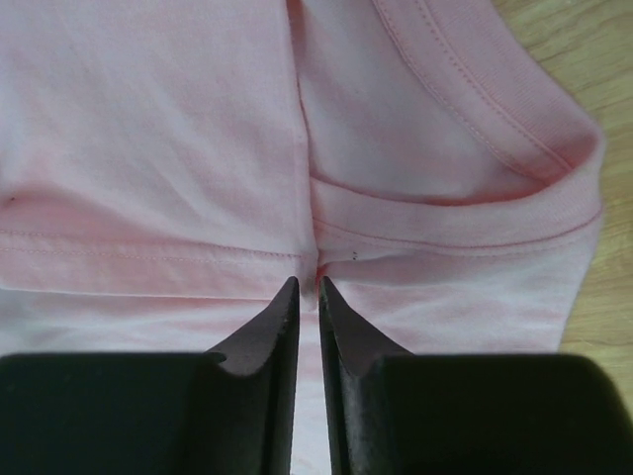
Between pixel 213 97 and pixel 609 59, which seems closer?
pixel 609 59

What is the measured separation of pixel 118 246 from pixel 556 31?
0.564 ft

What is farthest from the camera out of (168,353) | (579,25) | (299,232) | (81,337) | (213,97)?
(81,337)

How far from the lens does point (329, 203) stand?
0.133 meters

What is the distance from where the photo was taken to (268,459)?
0.235 feet

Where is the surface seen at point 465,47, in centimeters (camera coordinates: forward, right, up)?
(9.8, 4.0, 4.8)

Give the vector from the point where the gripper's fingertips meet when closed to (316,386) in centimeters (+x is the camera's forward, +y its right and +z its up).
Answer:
(4.7, 0.3, -5.7)

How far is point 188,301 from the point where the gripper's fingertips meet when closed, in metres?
0.064

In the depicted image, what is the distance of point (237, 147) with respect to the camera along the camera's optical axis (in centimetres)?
12.6

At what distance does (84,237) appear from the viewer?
16.8 cm

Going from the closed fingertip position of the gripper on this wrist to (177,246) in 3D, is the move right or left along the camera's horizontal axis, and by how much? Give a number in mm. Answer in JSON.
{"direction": "left", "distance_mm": 55}

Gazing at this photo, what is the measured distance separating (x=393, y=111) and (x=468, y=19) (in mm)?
29

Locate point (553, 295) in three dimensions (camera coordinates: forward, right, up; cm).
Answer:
(13.1, 8.3, -2.1)

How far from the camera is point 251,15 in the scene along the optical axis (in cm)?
10.3

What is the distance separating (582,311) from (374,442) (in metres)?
0.127

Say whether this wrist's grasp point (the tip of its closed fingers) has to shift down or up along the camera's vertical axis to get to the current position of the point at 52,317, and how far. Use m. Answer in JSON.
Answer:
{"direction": "down", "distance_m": 0.028}

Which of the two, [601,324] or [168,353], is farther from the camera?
[601,324]

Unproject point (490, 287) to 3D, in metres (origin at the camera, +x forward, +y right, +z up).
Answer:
(0.134, 0.063, -0.018)

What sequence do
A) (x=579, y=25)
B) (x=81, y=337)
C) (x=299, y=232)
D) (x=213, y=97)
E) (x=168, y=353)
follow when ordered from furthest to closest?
(x=81, y=337), (x=299, y=232), (x=213, y=97), (x=579, y=25), (x=168, y=353)

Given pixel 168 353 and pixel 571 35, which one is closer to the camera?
pixel 168 353

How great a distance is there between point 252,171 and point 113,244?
0.081 metres

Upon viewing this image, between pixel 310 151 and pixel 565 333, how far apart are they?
118 millimetres

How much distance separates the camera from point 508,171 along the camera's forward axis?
11.3cm

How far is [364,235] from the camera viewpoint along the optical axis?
0.445 feet

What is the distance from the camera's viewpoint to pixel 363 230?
5.30 inches

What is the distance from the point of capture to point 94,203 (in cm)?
15.7

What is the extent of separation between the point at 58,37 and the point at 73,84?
0.048 feet
